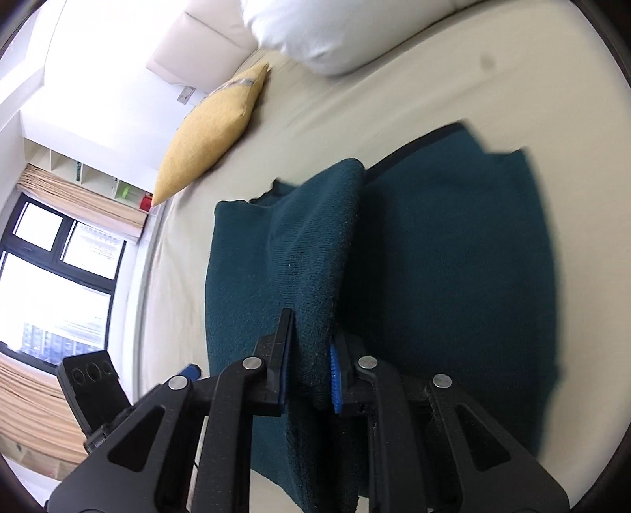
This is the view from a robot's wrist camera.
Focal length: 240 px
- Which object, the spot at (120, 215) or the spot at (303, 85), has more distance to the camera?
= spot at (120, 215)
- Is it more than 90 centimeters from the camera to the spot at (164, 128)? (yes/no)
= Yes.
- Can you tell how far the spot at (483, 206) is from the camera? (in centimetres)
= 11.9
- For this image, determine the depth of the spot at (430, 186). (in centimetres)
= 14.6
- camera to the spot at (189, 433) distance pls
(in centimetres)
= 5.1
